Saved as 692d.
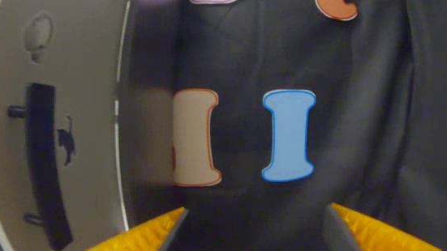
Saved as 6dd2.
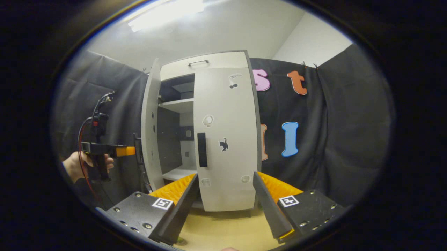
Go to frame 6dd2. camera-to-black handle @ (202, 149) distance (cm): 42
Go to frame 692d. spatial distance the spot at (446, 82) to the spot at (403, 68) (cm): 19
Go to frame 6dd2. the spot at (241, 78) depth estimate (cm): 46
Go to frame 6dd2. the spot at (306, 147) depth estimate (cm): 79
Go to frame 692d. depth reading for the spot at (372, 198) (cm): 80
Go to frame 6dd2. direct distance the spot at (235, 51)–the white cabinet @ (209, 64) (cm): 19
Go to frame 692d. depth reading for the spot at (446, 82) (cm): 59
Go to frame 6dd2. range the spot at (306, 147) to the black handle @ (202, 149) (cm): 90
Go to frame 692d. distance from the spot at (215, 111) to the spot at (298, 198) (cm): 42
